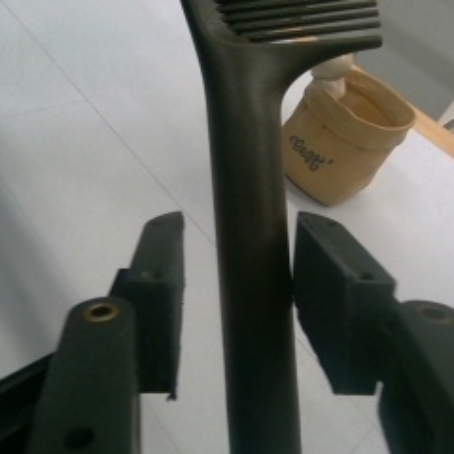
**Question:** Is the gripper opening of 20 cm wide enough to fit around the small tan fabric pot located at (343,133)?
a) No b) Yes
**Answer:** b

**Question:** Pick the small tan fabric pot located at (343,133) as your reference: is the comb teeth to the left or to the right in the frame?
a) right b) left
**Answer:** b

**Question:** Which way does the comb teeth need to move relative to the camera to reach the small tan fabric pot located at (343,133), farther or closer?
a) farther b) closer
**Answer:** a

